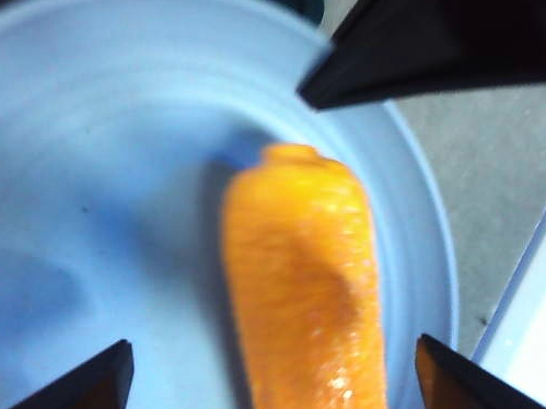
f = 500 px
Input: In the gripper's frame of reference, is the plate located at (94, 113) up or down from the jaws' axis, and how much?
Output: Up: 4.9 cm
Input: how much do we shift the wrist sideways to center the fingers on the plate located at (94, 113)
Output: Left: 6.5 cm
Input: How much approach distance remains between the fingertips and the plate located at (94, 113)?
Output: 7.3 cm
